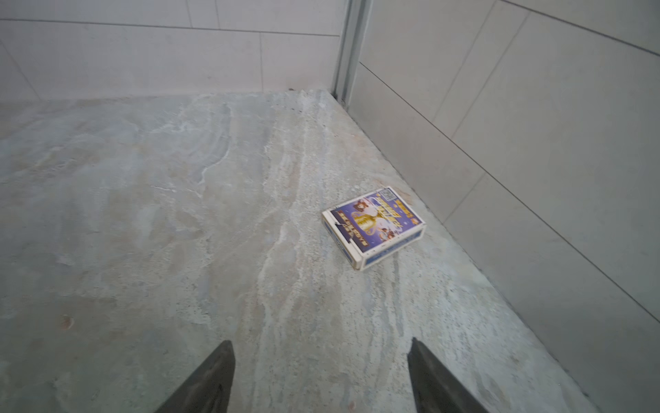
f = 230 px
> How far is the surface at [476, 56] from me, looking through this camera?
Around 22.7 centimetres
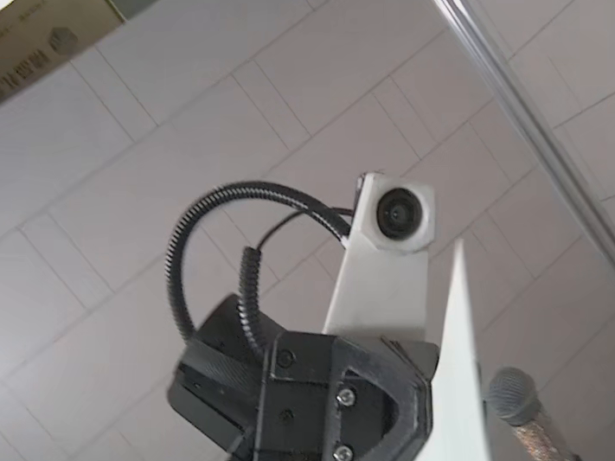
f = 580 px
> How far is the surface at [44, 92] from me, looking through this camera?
Around 83.8 centimetres
